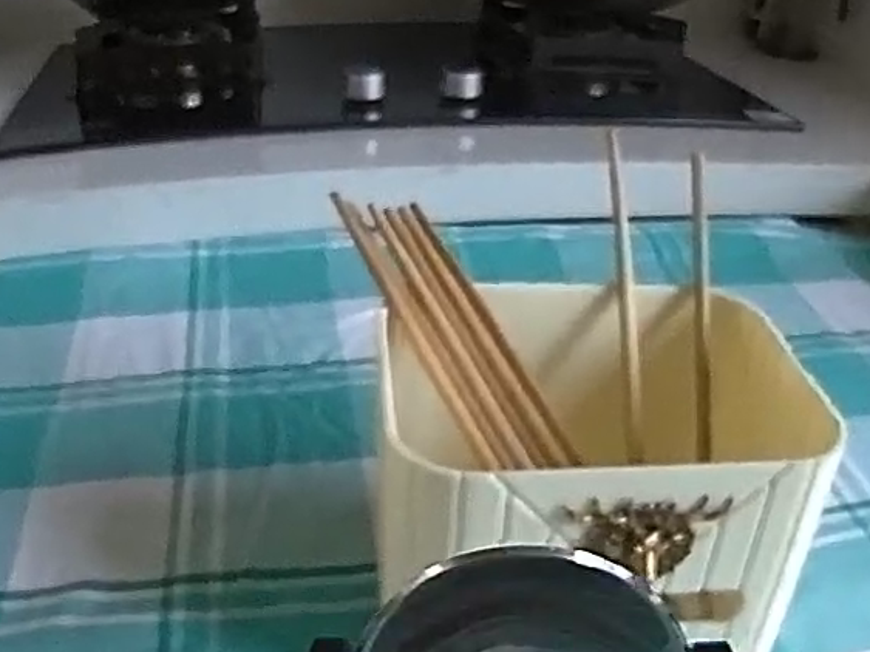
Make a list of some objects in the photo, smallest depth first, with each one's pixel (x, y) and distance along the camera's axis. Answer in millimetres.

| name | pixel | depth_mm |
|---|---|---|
| wooden chopstick | [405, 315] | 374 |
| wooden chopstick | [552, 442] | 384 |
| wooden chopstick | [502, 411] | 385 |

